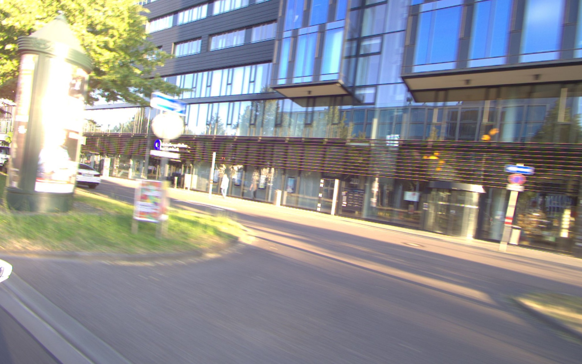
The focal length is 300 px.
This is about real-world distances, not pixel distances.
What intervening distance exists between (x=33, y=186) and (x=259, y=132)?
17649mm

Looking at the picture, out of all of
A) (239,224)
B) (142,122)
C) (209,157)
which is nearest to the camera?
(239,224)

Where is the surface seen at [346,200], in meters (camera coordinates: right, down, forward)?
(3.61, 0.70, 19.89)

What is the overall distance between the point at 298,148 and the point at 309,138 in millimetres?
1246

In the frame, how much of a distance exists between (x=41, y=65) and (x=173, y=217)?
515 centimetres

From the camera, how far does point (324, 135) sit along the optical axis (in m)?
21.3

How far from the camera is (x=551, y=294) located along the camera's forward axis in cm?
642

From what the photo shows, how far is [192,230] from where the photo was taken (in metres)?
7.73

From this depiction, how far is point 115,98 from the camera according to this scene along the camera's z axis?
14070 mm

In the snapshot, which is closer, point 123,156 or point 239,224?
point 239,224

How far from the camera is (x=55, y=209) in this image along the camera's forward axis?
8.23 meters

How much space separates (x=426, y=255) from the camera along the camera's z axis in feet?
31.3

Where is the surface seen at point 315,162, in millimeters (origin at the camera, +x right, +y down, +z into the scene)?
(1619, -1871, 20749)

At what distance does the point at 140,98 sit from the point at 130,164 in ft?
81.6

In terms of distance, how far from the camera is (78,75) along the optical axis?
27.7 ft

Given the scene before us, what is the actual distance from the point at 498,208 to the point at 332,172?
9.58 m

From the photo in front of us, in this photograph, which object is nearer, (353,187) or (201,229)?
(201,229)

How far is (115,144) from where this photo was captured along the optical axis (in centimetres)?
3471

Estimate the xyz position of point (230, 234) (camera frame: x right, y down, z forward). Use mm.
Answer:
(-1735, 1181, 8374)

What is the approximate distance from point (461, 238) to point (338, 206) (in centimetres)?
746

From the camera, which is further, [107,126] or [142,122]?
[107,126]

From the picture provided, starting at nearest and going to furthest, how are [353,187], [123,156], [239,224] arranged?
1. [239,224]
2. [353,187]
3. [123,156]

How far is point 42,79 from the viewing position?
7.79 meters
